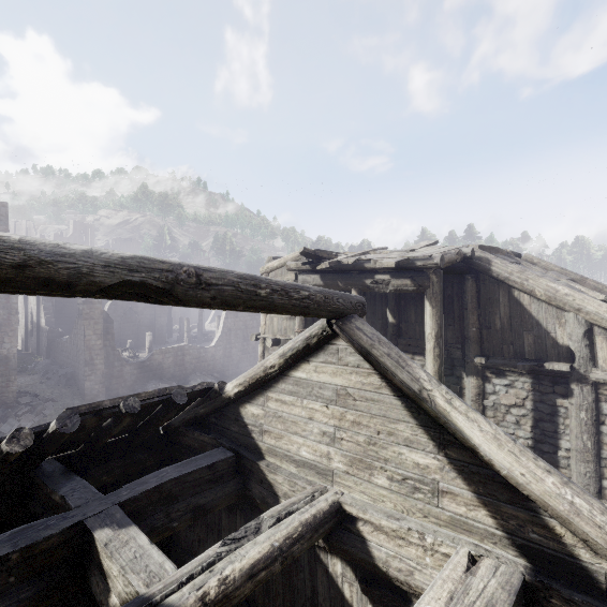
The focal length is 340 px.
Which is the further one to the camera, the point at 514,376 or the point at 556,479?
the point at 514,376

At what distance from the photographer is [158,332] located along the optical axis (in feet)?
123

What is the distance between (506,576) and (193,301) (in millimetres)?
4054

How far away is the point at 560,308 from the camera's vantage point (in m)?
8.44

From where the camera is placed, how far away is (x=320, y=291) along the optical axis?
4.72m

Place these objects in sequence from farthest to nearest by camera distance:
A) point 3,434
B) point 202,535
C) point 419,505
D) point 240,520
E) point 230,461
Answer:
1. point 3,434
2. point 202,535
3. point 240,520
4. point 230,461
5. point 419,505

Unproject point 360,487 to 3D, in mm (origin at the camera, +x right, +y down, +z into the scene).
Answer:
(791, 2534, 4871)

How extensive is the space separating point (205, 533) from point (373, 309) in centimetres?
802

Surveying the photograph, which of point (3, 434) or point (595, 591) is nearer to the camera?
point (595, 591)

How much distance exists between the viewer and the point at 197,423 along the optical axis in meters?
7.31

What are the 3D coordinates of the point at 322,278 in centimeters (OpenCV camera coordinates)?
(59, -80, 1080)

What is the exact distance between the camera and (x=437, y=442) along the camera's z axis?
169 inches

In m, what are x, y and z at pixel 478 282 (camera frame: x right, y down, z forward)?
(4.95, -0.60, 9.74)

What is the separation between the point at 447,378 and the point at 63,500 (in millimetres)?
9447

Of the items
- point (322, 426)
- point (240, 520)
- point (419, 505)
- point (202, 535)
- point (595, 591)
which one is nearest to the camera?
point (595, 591)

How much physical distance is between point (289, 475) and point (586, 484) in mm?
7248

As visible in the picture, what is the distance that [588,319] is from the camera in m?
8.04

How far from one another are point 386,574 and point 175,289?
436cm

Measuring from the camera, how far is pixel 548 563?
3550 millimetres

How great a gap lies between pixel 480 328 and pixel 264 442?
22.8 ft

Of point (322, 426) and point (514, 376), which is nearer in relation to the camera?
point (322, 426)

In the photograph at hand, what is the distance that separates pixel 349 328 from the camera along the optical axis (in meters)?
5.05

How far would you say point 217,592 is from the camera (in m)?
3.35
